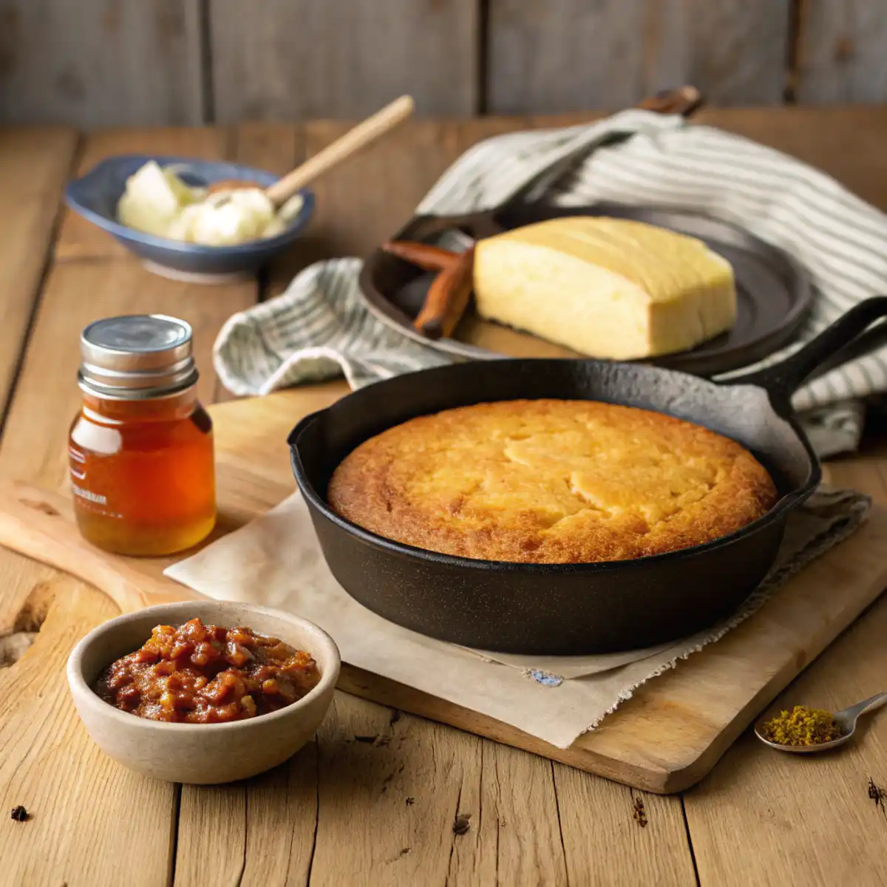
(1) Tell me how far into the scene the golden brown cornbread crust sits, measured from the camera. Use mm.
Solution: 835mm
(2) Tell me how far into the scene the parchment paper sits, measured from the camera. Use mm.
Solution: 782mm
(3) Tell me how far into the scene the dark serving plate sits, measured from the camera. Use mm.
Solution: 1080mm
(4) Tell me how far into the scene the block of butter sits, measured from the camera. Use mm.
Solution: 1028mm
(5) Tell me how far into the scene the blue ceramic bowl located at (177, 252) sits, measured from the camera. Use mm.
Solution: 1157mm
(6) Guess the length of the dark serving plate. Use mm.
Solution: 255mm
